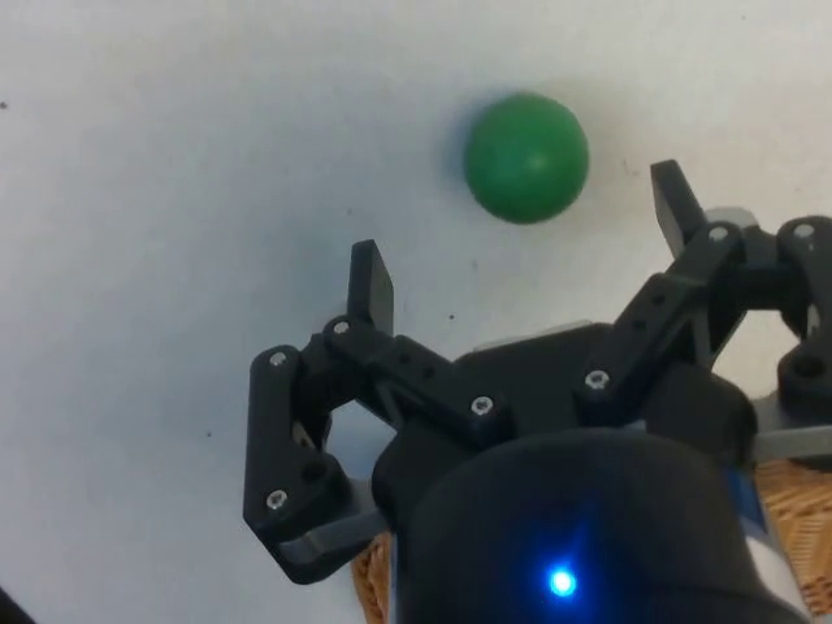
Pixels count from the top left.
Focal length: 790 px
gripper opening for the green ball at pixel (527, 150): 0.04 metres
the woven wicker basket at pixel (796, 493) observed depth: 0.33 metres
